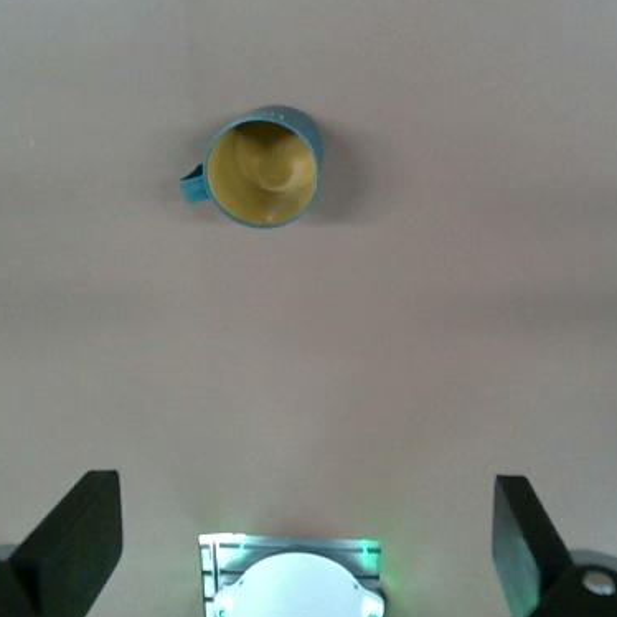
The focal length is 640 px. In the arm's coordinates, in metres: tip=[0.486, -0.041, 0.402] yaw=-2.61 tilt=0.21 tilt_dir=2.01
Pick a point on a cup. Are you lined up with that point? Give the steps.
Cup: pixel (261, 167)
Spot straight below the gripper: (347, 175)
Error right in the picture ~ -0.072 m
Error up in the picture ~ 0.009 m
Picture right, in the arm's axes = (cos(yaw), sin(yaw)) = (cos(-2.61), sin(-2.61)) = (-0.862, -0.507)
Picture up, in the arm's axes = (-sin(yaw), cos(yaw)) = (0.507, -0.862)
Move = error right * picture right + error up * picture up = -0.072 * (-0.862, -0.507) + 0.009 * (0.507, -0.862) = (0.067, 0.029) m
Target = tip + move = (0.486, -0.041) + (0.067, 0.029) = (0.553, -0.012) m
Length of the move = sqrt(0.067**2 + 0.029**2) = 0.073 m
Lined up (within 0.02 m)? 0.073 >= 0.02, so no
